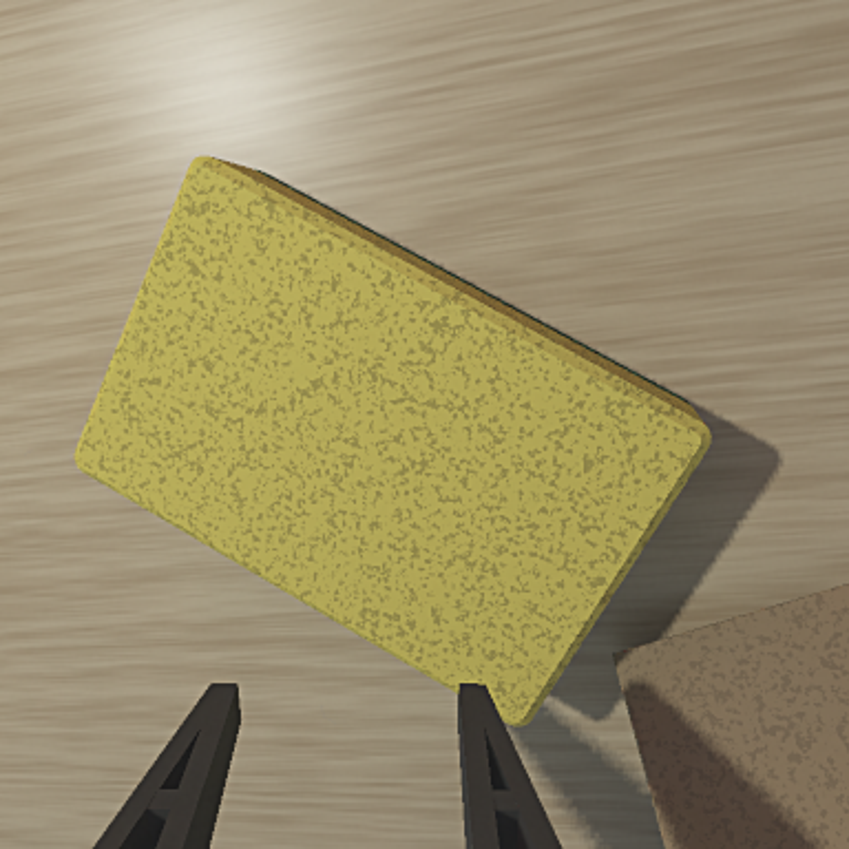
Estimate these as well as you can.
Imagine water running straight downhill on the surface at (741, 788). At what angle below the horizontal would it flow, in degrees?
54
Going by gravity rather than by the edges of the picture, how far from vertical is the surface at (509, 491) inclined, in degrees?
90
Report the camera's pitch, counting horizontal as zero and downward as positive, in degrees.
74
